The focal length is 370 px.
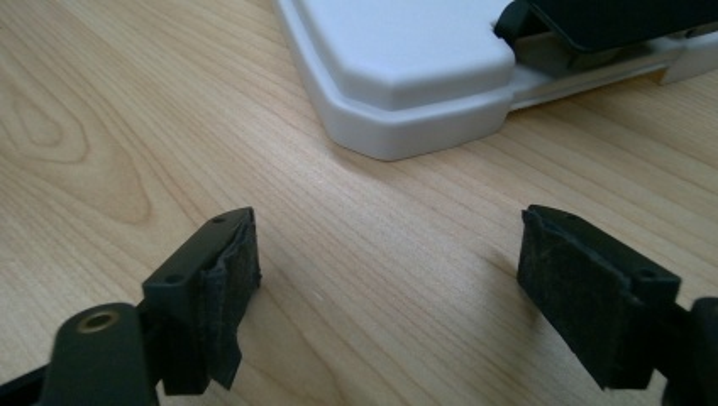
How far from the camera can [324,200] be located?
0.12 metres

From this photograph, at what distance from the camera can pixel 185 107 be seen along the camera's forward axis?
0.14 m

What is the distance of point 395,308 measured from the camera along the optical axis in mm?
99

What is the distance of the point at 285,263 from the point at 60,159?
0.09 m

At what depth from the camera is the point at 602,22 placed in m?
0.10

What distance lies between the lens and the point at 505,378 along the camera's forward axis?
90mm

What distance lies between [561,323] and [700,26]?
0.09 meters

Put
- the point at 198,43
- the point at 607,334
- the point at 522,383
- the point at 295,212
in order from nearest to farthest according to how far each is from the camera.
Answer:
the point at 607,334, the point at 522,383, the point at 295,212, the point at 198,43

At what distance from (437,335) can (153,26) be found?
169 millimetres

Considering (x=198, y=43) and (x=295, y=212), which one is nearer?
(x=295, y=212)

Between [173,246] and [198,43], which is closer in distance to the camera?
[173,246]

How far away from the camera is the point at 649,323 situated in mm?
58

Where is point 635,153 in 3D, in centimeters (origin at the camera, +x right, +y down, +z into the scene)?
(9.5, -1.7, 12.5)

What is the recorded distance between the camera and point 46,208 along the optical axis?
0.375 ft

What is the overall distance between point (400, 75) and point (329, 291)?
0.208ft

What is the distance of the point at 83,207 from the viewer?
0.12 meters

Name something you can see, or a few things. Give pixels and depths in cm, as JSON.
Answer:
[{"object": "lid", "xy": [407, 70], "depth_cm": 10.4}]

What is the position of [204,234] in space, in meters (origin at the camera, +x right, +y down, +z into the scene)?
(-0.032, 0.007, 0.075)
